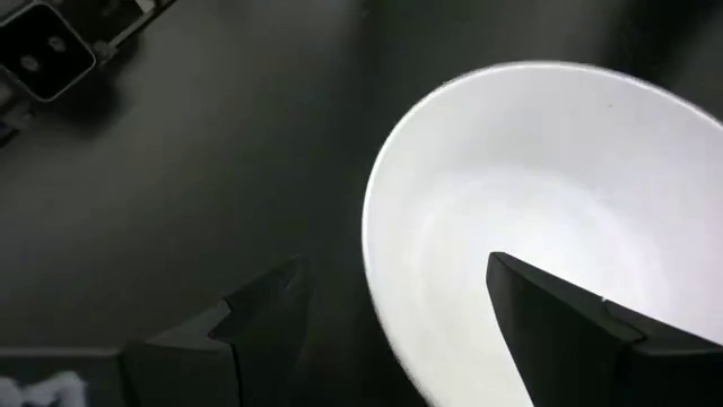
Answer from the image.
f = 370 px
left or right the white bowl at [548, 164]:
Right.
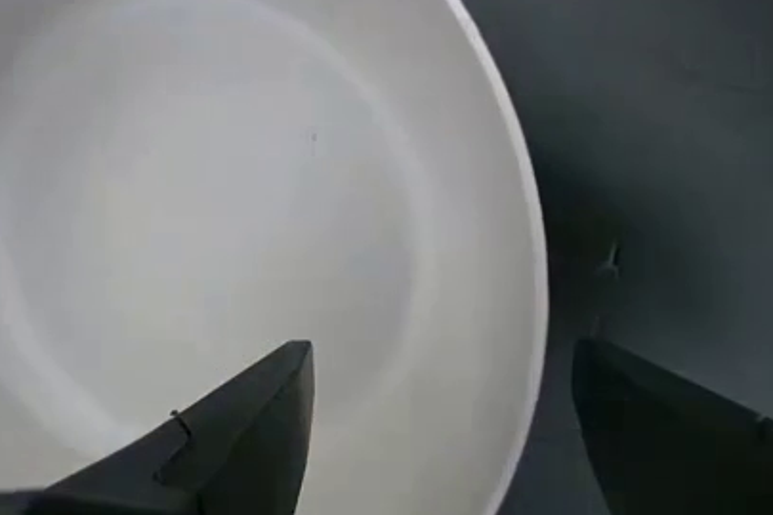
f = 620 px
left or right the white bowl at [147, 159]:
Left.
